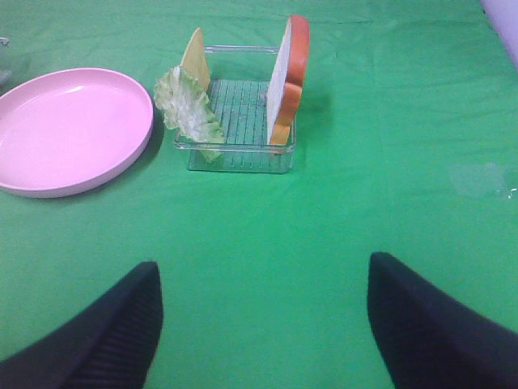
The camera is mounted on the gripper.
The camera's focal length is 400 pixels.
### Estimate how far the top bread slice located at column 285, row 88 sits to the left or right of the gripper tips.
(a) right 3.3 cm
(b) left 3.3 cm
a

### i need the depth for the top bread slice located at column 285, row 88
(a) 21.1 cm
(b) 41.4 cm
b

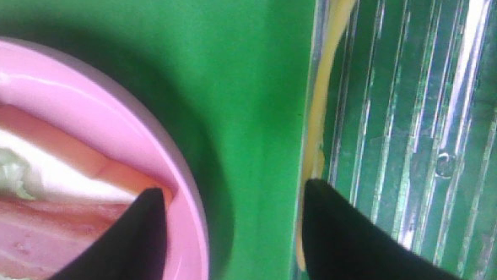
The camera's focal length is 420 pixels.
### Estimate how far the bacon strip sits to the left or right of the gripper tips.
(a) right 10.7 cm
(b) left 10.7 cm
b

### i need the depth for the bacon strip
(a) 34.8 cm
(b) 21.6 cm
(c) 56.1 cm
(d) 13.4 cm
b

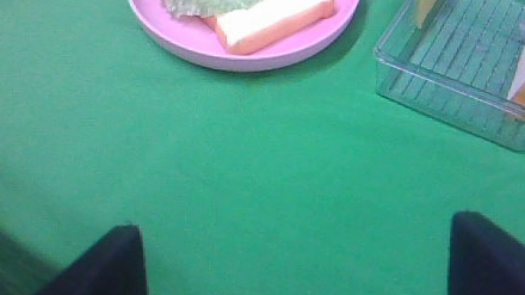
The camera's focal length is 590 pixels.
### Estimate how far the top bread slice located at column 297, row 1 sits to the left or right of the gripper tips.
Right 1.6 cm

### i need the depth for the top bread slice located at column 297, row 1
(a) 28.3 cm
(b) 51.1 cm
b

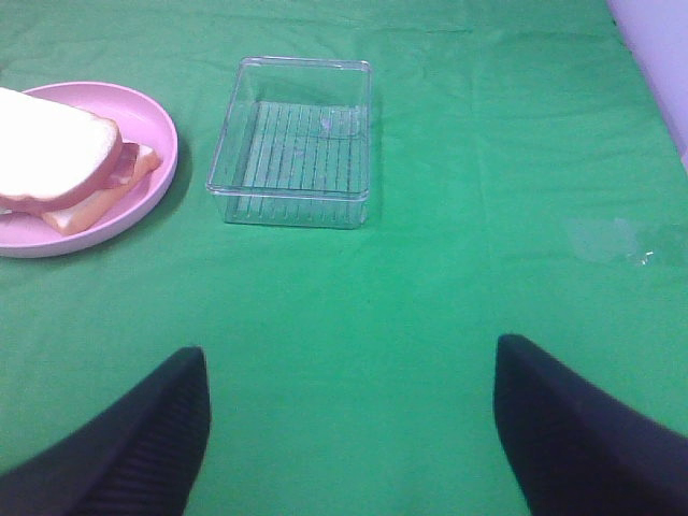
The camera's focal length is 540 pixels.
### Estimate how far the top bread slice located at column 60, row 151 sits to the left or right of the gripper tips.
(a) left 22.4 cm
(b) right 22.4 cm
a

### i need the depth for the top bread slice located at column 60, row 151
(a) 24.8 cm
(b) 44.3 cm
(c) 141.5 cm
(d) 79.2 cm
b

